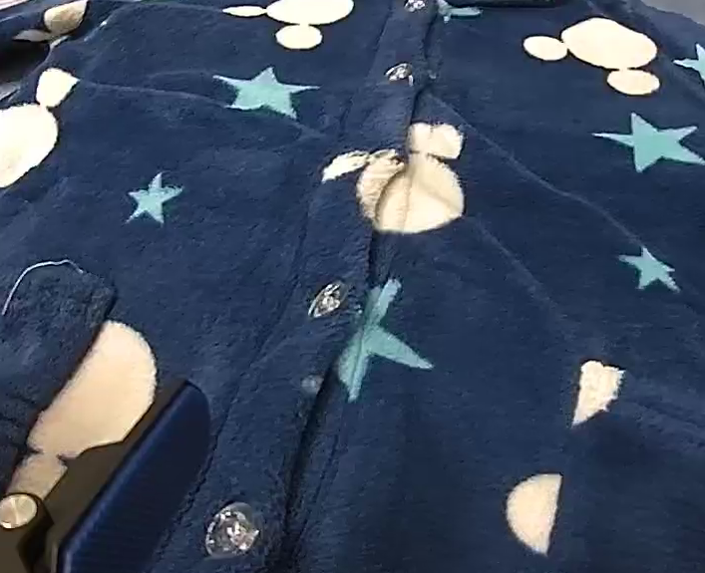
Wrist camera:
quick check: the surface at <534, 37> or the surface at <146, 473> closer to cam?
surface at <146, 473>
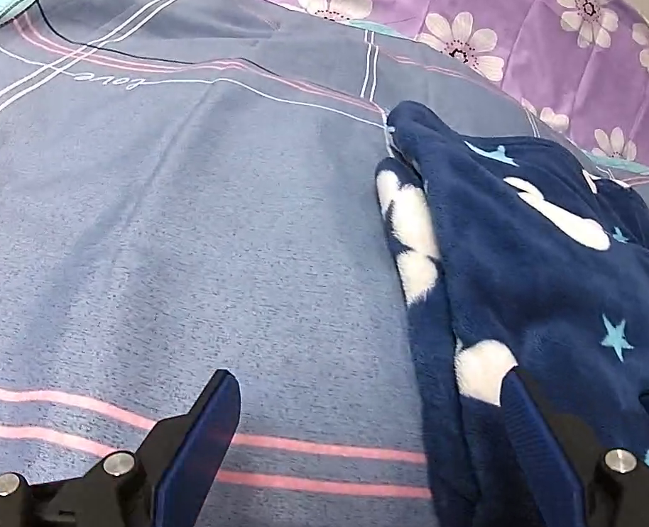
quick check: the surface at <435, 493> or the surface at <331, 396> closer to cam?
surface at <435, 493>
